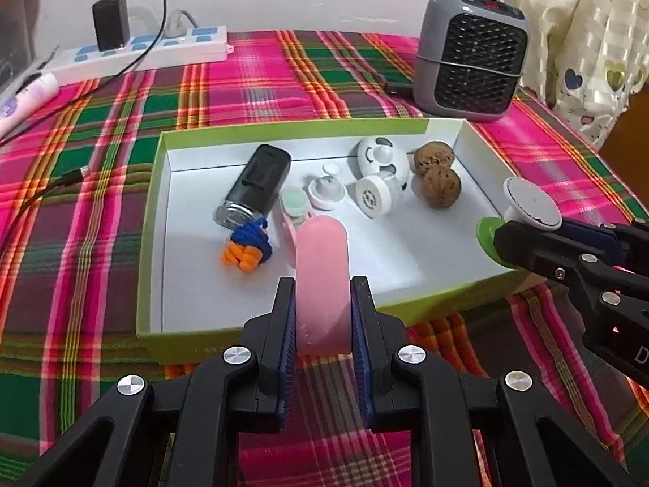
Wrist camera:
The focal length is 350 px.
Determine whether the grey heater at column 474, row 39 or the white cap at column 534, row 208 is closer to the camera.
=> white cap
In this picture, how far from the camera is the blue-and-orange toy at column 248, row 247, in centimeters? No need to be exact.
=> 18
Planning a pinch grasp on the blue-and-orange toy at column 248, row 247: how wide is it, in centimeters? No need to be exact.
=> 3
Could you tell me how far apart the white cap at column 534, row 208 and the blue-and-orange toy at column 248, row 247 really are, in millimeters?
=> 143
